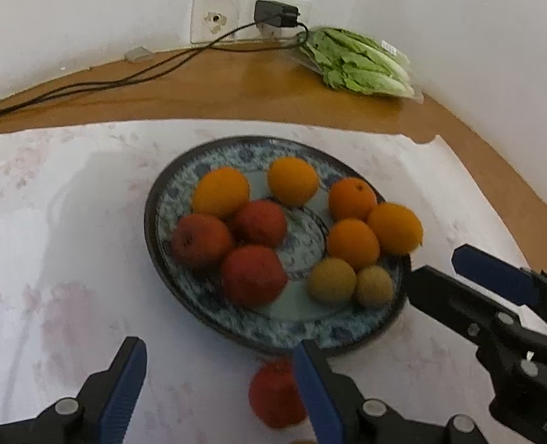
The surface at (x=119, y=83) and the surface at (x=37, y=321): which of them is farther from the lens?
surface at (x=119, y=83)
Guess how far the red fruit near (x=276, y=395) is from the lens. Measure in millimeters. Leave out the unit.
121
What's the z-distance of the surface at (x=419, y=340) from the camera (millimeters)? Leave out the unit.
190
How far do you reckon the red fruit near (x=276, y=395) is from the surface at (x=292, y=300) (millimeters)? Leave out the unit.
64
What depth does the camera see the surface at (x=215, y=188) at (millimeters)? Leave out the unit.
185
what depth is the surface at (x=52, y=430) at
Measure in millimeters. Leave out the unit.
50
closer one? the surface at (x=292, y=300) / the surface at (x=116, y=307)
surface at (x=116, y=307)
